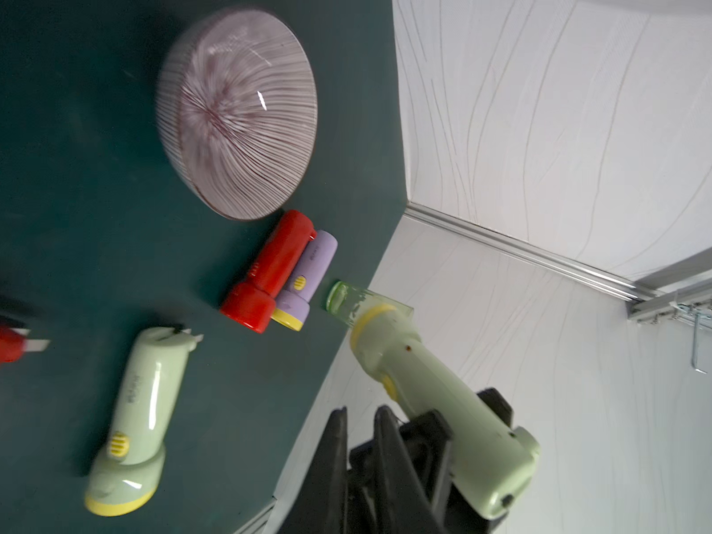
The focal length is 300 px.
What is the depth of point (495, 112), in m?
0.464
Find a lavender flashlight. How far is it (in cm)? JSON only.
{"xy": [304, 281], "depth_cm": 36.4}
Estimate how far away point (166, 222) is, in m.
0.212
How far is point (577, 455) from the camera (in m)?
0.592
